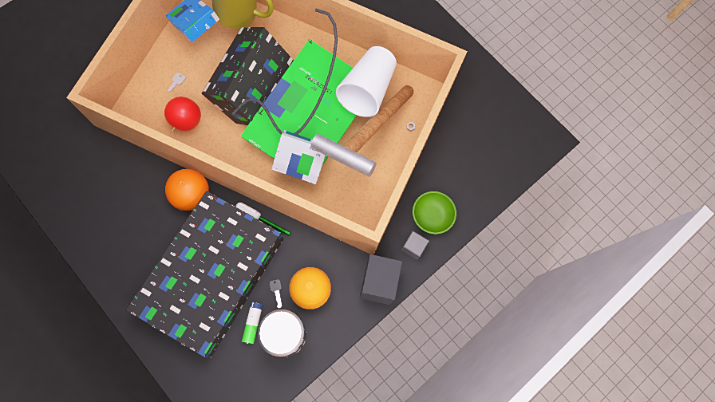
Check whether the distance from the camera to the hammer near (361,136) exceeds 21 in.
yes

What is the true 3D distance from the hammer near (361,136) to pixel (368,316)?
12.8 in

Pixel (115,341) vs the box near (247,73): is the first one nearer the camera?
no

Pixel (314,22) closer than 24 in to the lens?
no

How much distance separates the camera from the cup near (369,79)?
39.2 in

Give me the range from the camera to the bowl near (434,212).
42.8 in

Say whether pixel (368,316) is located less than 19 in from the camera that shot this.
no

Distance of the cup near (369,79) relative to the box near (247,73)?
8.9 in

